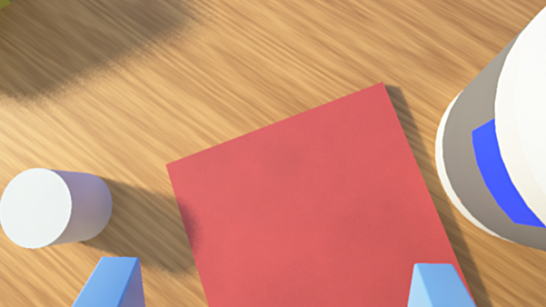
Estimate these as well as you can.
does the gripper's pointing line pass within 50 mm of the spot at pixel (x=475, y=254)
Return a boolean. False
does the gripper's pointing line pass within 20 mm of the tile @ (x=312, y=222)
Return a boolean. False
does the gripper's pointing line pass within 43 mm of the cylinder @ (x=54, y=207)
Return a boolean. False
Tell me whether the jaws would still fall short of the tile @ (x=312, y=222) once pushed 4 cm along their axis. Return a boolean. True
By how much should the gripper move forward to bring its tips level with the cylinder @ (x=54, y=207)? Approximately 6.8 cm.
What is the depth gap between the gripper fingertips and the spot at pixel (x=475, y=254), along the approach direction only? 6.7 cm or so.
